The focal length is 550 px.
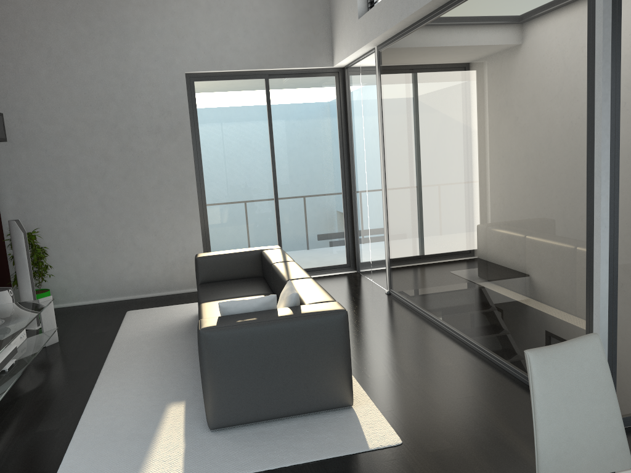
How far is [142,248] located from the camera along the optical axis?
6.75m

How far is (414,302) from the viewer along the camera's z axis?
549 cm

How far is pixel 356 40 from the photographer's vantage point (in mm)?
5956

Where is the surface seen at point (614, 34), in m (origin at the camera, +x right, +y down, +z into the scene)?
(1.48, -1.00, 2.70)

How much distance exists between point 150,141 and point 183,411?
3954 mm

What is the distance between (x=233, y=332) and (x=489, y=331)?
1978mm

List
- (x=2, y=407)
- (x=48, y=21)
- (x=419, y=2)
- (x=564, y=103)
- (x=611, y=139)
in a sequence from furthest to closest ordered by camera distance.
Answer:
(x=48, y=21) > (x=419, y=2) > (x=2, y=407) > (x=564, y=103) > (x=611, y=139)

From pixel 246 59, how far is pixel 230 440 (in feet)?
16.1

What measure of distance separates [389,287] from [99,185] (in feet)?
11.9

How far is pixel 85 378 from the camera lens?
431cm

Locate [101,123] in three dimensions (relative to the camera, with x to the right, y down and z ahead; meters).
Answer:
(-2.52, -1.34, 6.46)

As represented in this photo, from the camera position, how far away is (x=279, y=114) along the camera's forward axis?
7026 mm

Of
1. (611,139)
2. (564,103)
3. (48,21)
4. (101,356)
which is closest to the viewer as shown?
(611,139)

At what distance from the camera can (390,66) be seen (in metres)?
5.48

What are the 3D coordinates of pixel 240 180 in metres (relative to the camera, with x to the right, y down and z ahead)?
(-0.96, -0.72, 7.00)

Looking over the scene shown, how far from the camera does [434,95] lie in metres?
4.59

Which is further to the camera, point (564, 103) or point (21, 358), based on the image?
point (21, 358)

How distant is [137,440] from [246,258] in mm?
2660

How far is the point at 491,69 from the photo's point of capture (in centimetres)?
370

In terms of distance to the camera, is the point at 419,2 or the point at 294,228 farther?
the point at 294,228

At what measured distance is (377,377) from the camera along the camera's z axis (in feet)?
12.9

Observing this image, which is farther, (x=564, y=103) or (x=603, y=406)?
(x=564, y=103)

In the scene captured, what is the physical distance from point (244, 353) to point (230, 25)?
474 cm
